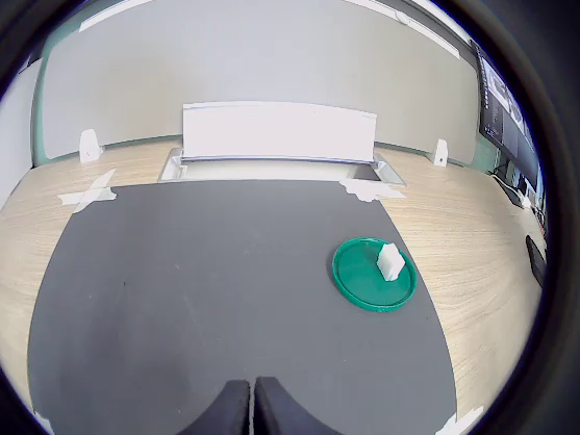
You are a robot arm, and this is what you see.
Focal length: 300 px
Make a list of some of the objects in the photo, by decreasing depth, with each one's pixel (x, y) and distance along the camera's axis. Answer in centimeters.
- white block: [439, 156], 46.0 cm
- white block: [90, 150], 41.3 cm
- white tape: [366, 190], 35.7 cm
- white tape: [99, 190], 34.1 cm
- green plate: [356, 273], 24.6 cm
- white block: [391, 262], 23.1 cm

